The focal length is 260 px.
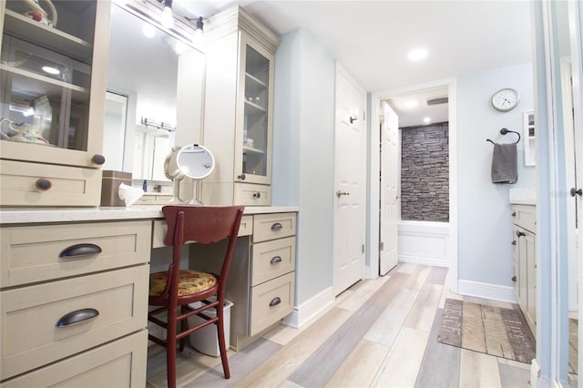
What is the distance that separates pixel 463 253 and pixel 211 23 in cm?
314

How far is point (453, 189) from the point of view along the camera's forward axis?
275 centimetres

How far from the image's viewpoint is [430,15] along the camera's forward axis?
1.87 m

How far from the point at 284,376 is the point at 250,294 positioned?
446 mm

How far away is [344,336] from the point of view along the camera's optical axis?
176cm

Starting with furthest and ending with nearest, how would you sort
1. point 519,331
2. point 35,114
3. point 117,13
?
1. point 519,331
2. point 117,13
3. point 35,114

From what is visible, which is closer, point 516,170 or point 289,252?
point 289,252

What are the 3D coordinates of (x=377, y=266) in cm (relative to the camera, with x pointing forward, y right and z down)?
(318, 107, 90)

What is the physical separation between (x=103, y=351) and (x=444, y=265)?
4.05 meters

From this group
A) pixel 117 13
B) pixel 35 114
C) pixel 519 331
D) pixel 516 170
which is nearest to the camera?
pixel 35 114

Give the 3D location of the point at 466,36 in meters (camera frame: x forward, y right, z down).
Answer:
(2.12, 1.45, -1.30)

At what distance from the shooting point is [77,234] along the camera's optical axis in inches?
32.9

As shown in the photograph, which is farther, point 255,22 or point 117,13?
point 255,22

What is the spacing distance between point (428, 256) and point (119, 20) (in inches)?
171

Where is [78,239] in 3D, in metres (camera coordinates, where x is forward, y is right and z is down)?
(0.84, -0.70, 0.15)

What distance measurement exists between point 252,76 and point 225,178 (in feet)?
2.71

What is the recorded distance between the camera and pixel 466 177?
2.70m

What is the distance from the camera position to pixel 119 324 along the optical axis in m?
0.93

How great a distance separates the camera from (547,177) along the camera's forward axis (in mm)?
1200

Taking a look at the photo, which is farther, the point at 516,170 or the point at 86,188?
the point at 516,170

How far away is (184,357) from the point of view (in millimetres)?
1484

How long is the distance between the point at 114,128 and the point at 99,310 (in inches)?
40.2

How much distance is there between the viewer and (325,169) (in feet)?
7.47
